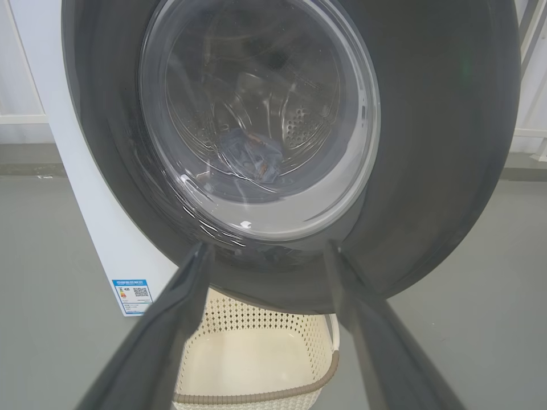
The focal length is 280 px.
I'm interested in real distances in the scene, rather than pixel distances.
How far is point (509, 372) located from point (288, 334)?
0.44 metres

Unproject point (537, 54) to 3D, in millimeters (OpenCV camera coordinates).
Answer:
(1151, -660, 1109)

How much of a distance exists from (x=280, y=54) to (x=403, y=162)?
0.785ft

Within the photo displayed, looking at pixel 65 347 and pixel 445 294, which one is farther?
pixel 445 294

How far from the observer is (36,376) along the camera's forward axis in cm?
48.3

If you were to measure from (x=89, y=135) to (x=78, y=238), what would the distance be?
57.1cm

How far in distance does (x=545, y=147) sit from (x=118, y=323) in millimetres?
1947

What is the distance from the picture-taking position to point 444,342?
1.885ft

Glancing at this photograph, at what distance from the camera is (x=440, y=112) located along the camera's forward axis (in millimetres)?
203

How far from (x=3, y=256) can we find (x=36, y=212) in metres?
0.21

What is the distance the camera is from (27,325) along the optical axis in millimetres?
567

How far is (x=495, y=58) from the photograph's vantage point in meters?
0.17

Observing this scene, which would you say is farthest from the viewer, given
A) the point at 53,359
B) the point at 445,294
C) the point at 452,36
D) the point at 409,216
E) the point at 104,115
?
the point at 445,294

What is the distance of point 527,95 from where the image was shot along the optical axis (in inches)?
47.08

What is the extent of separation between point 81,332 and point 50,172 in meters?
0.79

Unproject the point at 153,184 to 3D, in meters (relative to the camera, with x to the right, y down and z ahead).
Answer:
(-0.175, -0.029, 0.402)

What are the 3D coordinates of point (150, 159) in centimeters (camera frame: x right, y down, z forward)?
(-17.2, -6.4, 38.5)

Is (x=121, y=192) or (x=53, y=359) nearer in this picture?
(x=121, y=192)

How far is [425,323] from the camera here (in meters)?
0.61

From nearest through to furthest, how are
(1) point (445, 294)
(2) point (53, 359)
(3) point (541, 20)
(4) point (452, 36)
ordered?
1. (4) point (452, 36)
2. (2) point (53, 359)
3. (1) point (445, 294)
4. (3) point (541, 20)

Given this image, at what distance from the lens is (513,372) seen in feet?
1.70

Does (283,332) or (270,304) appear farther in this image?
(283,332)

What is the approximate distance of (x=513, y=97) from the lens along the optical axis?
0.573 ft
